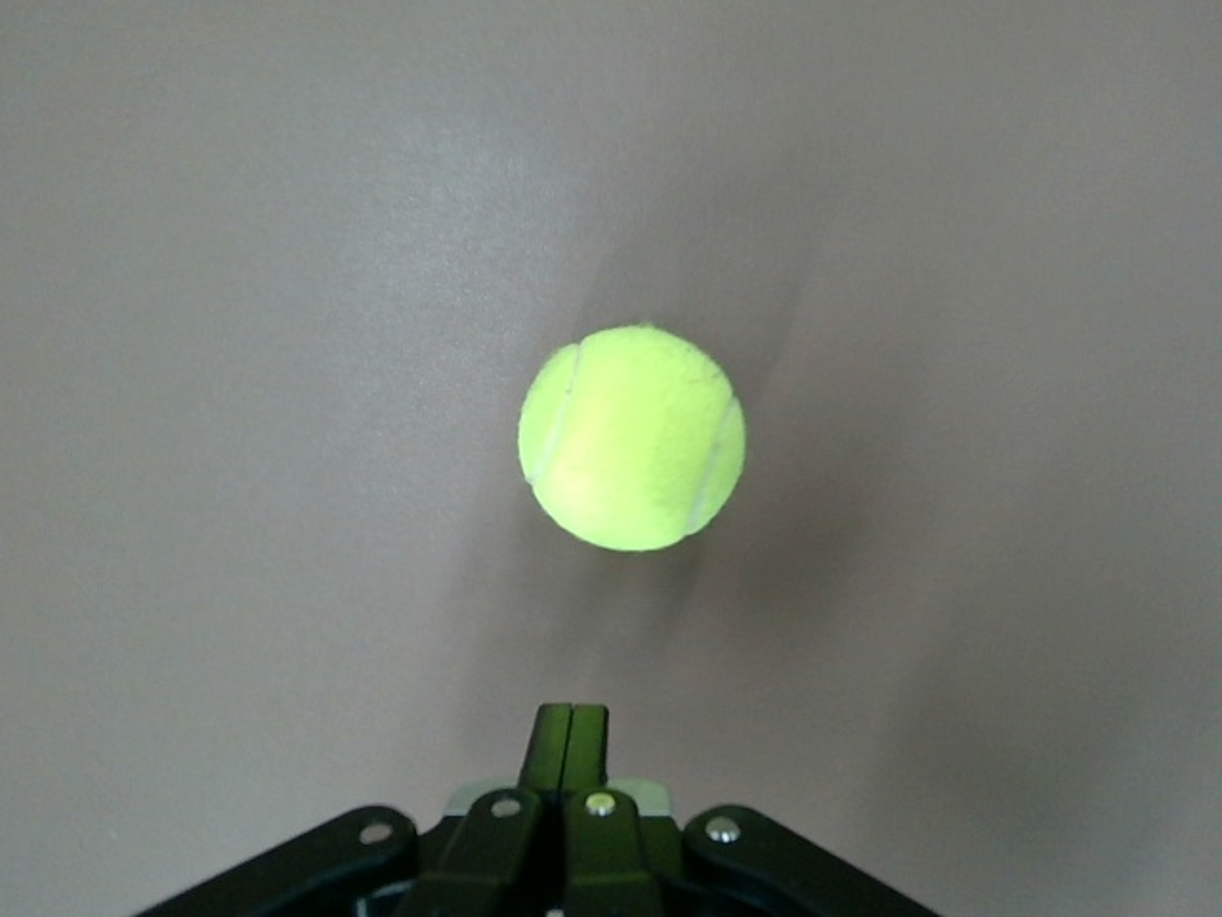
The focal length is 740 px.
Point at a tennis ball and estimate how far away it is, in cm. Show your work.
Location: (631, 425)
Edge pixels: (533, 488), (732, 388)
Span in the image = sqrt((732 - 533)^2 + (488 - 388)^2) = 223 px
True span ≈ 6.4 cm
Distance from the camera = focal length * true span / span in the image = 740 * 6.4 / 223 = 21.2 cm
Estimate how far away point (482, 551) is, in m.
0.25
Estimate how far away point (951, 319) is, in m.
0.25
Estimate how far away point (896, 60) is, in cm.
24.1
